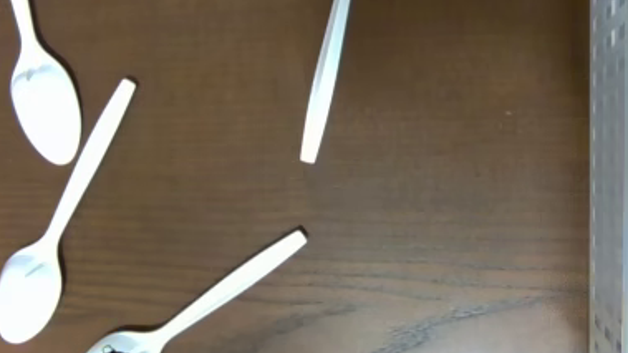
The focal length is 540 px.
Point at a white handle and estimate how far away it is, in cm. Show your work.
Pixel: (101, 136)
Endpoints: (49, 239), (128, 80)
Apparent size = sqrt((128 - 49)^2 + (239 - 80)^2) = 178 px
Real size ≈ 10.2 cm
Distance = focal length * real size / apparent size = 540 * 10.2 / 178 = 30.9 cm
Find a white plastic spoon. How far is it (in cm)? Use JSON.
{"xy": [277, 252], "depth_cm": 29.6}
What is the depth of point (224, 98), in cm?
29.5
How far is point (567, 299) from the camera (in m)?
0.29
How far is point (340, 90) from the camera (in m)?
0.29
